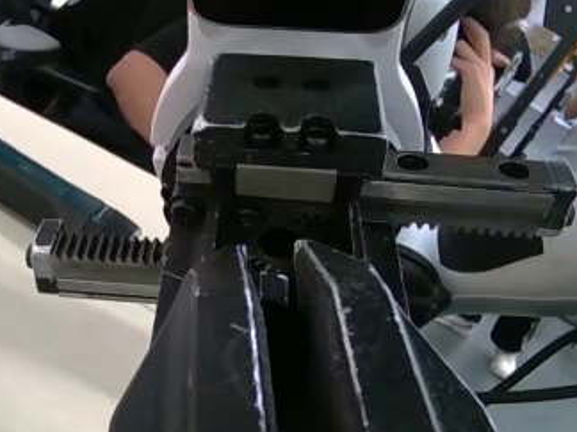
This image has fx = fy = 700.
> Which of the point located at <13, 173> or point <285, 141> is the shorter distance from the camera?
Point <285, 141>
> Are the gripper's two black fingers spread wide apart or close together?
They are close together, with only a narrow gap between them.
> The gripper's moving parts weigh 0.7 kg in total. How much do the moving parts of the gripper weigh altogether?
0.7 kg
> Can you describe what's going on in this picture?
A robot gripper with black fingers and metal toothed racks fills the middle of the view, attached to a white arm. A pale surface with a dark object on it is at the left. People are partly visible in the background.
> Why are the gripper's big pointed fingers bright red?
They aren't red; the gripper's fingers are black, with pale scuffed edges.
